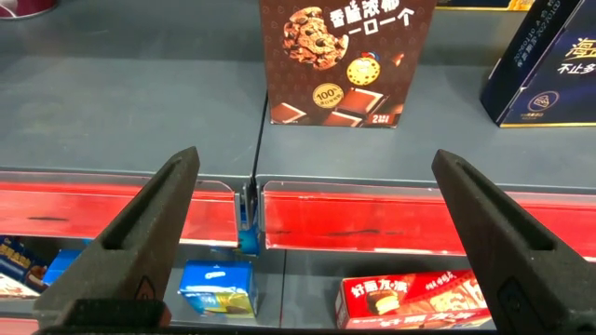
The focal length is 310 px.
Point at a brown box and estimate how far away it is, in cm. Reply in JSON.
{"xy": [345, 43], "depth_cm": 17.8}
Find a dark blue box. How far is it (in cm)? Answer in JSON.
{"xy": [538, 93], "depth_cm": 19.9}
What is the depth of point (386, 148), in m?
0.207
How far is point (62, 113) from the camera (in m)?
0.234
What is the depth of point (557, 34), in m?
0.172
